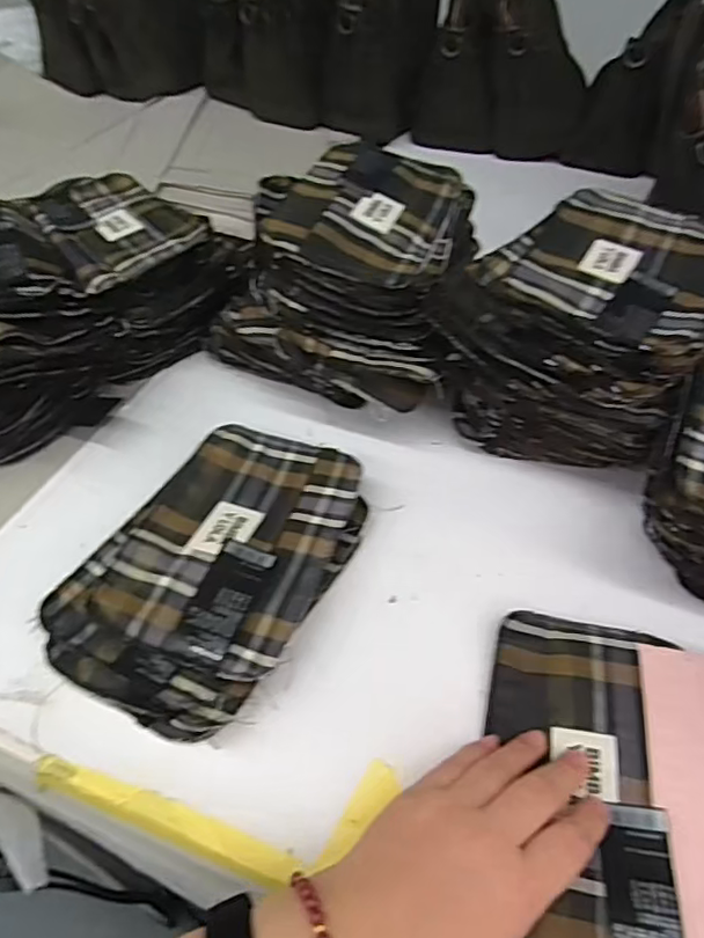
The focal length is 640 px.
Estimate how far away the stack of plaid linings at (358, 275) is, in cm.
57.9
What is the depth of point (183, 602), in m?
0.425
